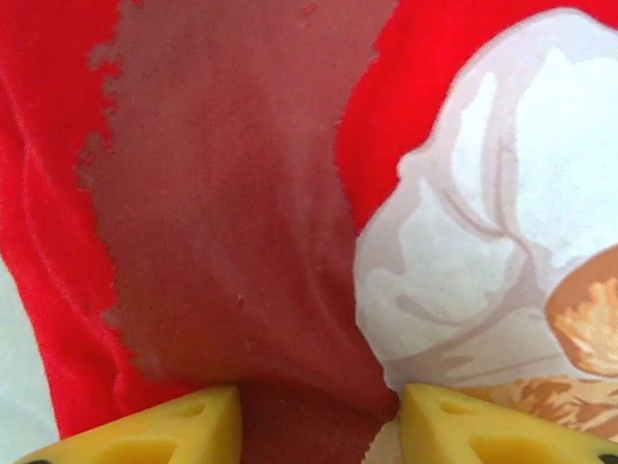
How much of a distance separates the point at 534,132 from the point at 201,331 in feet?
0.197

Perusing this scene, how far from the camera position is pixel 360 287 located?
0.251 ft

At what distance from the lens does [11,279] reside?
0.108 m

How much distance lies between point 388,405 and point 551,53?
6.2 centimetres

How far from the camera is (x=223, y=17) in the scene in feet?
0.230

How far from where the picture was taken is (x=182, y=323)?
7.7 cm

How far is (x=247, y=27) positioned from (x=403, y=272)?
0.044 metres

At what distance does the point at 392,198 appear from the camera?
0.243 feet

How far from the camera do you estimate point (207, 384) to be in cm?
8.4

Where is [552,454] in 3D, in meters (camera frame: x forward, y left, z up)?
(0.065, -0.034, -0.031)

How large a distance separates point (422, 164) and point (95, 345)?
65 mm

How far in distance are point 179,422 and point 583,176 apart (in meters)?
0.072

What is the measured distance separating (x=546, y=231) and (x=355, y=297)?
3.1cm

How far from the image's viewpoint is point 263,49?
0.071 meters

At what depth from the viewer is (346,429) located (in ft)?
0.273

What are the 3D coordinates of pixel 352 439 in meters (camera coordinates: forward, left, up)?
(0.083, -0.008, -0.037)

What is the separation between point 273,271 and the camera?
0.076 meters

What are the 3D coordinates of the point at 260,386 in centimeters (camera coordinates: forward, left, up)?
(8.3, 0.9, -2.7)
